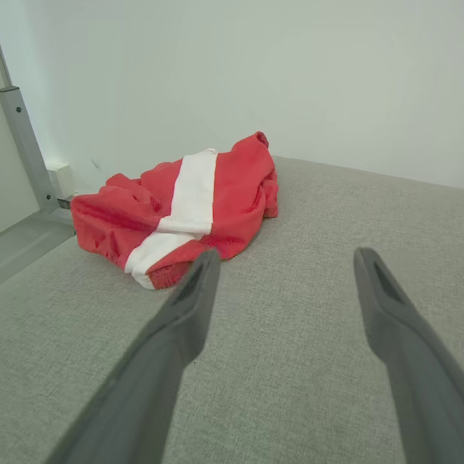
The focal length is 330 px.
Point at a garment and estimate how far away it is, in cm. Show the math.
Position in the image: (185, 200)
Edge pixels: (82, 249), (278, 189)
Apparent span = √((278 - 82)² + (249 - 189)²) = 205 px
Physical span ≈ 18.7 cm
Distance from the camera = focal length × physical span / apparent span = 330 × 18.7 / 205 = 30.1 cm
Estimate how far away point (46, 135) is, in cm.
85.5
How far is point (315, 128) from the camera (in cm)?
64.0
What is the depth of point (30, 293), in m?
0.268
